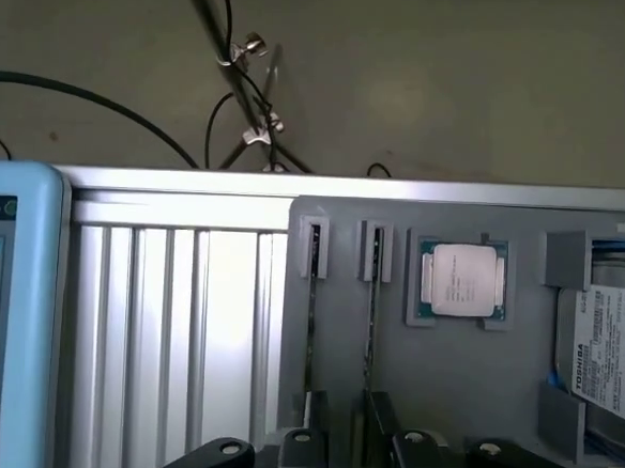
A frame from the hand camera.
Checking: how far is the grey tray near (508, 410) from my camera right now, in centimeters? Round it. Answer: 26 centimeters.
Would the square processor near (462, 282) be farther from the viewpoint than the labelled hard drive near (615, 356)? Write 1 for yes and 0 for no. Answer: 1
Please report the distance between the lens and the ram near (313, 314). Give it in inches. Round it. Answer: 10 inches.
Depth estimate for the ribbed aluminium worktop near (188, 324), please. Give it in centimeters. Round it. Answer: 26 centimeters.
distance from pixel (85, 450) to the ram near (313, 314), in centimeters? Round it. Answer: 17 centimeters.
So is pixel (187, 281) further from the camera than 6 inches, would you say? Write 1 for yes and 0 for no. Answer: 1
